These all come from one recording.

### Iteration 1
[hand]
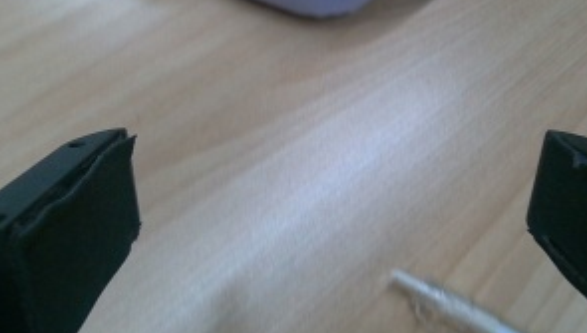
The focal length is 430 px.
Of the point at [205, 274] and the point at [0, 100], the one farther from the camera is the point at [0, 100].
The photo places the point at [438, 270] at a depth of 16 cm.
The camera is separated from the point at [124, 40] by 20 cm.
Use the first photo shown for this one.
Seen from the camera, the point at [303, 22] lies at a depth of 21 cm.

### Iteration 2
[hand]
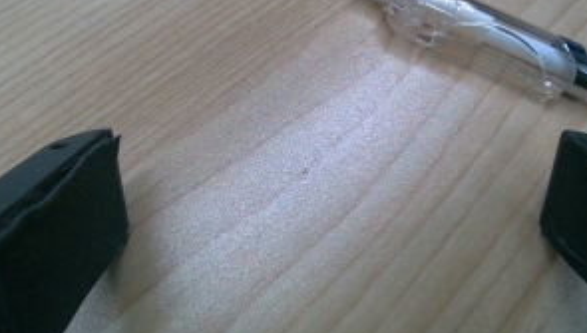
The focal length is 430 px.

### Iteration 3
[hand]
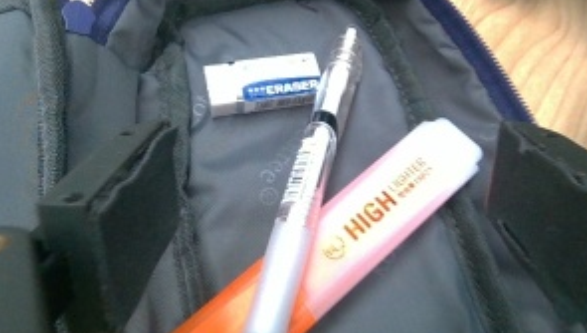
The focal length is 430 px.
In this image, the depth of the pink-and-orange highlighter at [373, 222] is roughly 13 cm.
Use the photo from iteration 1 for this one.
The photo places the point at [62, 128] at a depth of 18 cm.

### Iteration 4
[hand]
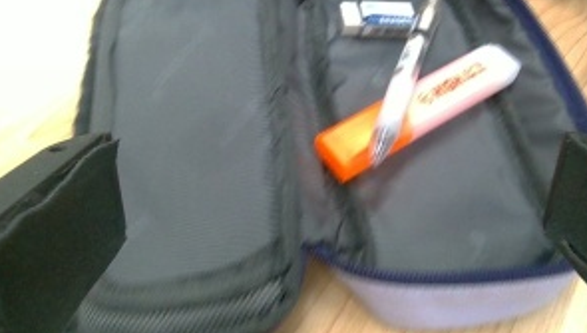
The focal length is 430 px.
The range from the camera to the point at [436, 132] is 22 cm.
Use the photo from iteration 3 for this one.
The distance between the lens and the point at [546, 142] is 9 cm.
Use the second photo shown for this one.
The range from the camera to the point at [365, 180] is 10 cm.
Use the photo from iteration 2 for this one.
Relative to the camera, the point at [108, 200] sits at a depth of 8 cm.
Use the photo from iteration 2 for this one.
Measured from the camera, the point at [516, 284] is 9 cm away.
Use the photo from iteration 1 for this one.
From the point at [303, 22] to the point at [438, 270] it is 13 cm.
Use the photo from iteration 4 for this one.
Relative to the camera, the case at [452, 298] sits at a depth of 16 cm.
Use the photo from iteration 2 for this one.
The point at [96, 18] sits 12 cm from the camera.
